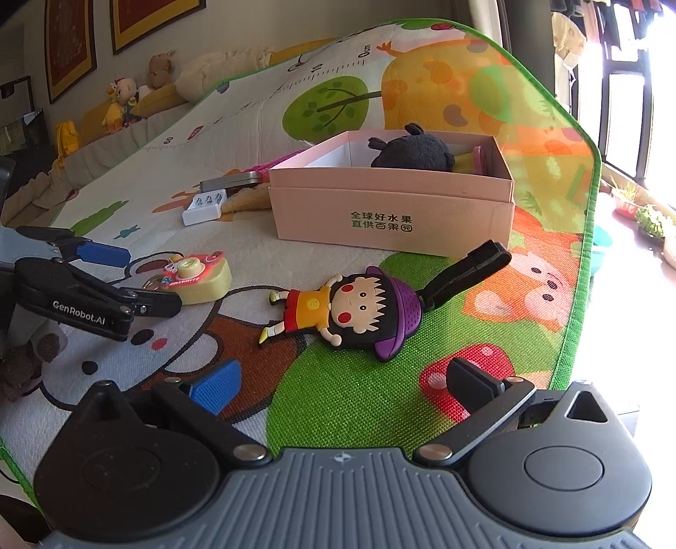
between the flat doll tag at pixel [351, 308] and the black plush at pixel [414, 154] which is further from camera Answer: black plush
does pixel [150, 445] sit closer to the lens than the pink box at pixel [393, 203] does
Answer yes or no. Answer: yes
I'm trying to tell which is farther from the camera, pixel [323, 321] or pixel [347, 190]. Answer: pixel [347, 190]
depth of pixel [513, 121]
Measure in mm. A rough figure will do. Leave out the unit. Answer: 363
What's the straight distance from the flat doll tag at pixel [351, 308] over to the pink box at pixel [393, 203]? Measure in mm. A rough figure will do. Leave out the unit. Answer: 89
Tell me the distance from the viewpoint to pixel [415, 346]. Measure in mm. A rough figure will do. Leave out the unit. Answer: 170
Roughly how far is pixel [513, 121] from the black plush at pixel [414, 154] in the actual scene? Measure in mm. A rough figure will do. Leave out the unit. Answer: 212
